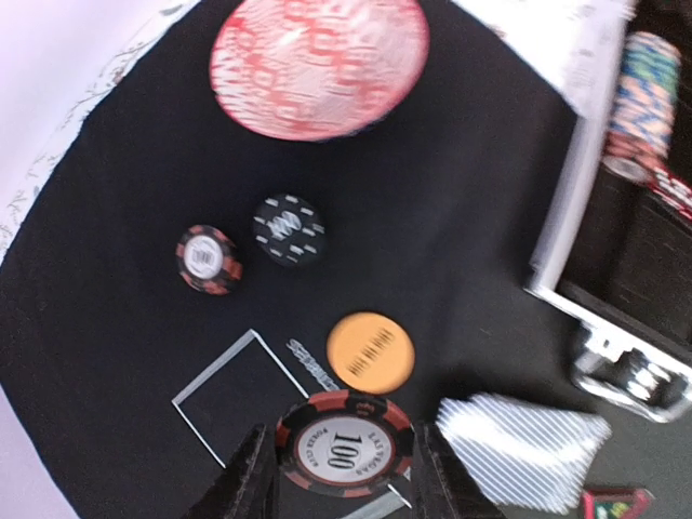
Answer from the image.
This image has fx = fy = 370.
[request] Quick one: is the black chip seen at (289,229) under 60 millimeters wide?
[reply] yes
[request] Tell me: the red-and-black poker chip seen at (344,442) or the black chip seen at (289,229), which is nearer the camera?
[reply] The red-and-black poker chip, by the look of it.
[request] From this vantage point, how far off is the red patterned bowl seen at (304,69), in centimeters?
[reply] 21.9 centimeters or so.
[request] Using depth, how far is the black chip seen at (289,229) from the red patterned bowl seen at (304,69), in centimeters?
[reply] The distance is about 10.7 centimeters.
